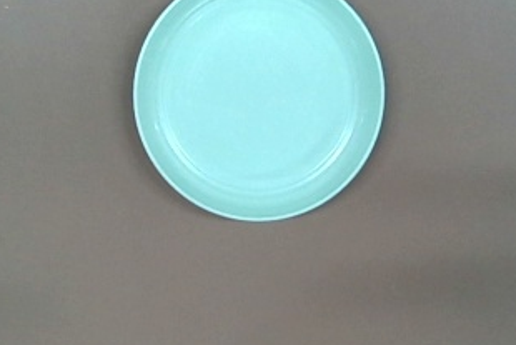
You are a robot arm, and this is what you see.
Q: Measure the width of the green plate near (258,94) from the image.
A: 200 mm
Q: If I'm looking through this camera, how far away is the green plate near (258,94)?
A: 527 mm
